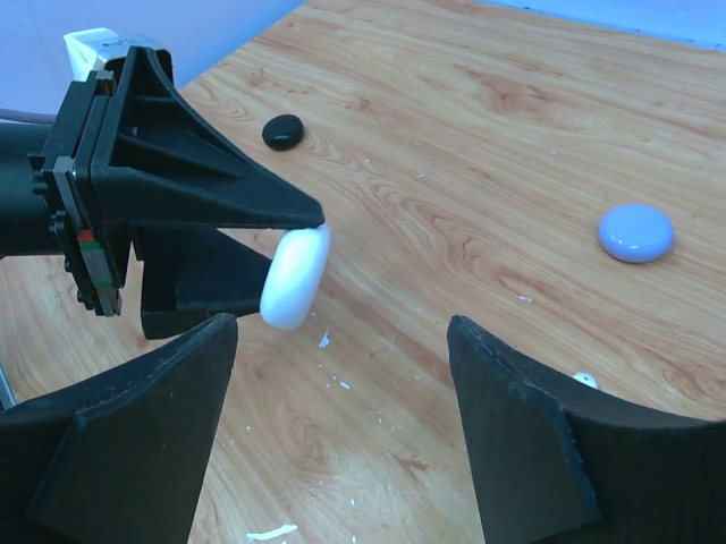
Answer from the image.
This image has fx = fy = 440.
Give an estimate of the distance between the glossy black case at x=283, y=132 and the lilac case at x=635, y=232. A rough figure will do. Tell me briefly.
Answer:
Looks like 363 mm.
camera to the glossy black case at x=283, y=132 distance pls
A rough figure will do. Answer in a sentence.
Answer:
Its depth is about 499 mm.
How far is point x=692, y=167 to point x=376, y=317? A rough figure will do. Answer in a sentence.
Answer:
They're about 297 mm apart.
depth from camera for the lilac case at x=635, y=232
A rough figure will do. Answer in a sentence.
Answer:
I'd say 325 mm.
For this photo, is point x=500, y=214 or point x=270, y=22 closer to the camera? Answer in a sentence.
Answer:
That's point x=500, y=214.
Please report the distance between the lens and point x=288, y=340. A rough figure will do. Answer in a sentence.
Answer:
It's roughly 363 mm from the lens.
